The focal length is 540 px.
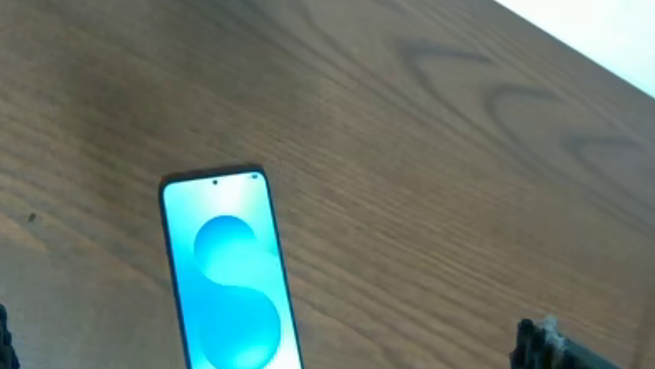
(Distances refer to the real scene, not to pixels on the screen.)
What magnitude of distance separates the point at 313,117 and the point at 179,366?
0.649ft

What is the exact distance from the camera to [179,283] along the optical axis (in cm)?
33.3

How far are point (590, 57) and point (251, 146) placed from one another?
0.395 m

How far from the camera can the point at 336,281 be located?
0.394 metres

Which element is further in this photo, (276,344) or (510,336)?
(510,336)

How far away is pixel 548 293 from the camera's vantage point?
0.491m

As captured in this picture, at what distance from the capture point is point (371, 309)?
0.404 meters

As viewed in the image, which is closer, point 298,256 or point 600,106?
point 298,256

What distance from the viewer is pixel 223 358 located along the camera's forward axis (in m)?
0.336

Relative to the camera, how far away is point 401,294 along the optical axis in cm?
41.8

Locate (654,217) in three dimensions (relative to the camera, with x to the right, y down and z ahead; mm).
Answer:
(324, 33, 580)

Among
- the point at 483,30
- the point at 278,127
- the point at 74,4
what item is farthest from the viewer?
the point at 483,30

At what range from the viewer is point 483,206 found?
475mm

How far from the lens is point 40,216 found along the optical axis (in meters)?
0.306

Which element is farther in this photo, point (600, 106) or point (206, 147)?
point (600, 106)

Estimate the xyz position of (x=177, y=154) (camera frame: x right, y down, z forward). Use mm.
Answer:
(-100, -20, 354)

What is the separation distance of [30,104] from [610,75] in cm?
55.5

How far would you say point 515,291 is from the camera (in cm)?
47.3

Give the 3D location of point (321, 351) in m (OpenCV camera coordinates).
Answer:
(-0.005, 0.115, 0.379)

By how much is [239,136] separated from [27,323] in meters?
0.178

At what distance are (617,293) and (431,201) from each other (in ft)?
0.718

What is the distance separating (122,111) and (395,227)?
0.718 feet

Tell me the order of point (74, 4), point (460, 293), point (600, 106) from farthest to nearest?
point (600, 106), point (460, 293), point (74, 4)
